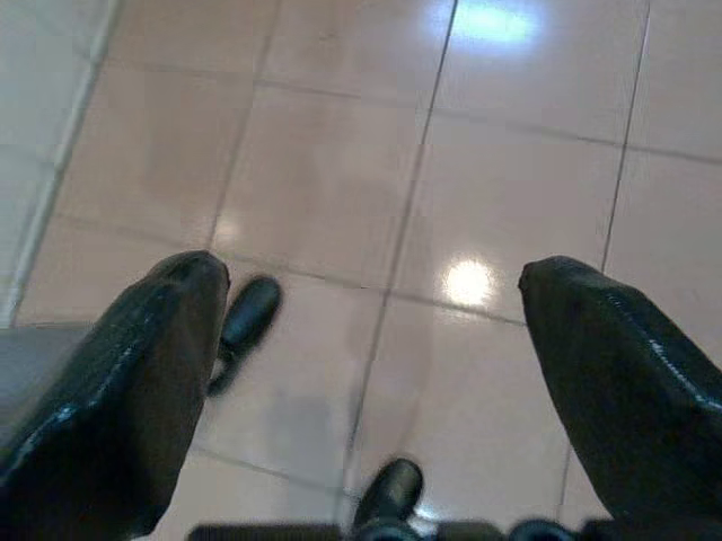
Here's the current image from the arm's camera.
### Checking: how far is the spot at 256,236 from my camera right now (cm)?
71 cm.

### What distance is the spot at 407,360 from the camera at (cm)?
65 cm.

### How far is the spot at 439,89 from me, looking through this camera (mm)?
715 mm.

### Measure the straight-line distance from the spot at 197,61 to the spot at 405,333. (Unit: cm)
58 cm.

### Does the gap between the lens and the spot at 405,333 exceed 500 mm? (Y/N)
Y.

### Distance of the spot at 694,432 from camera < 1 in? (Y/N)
N.

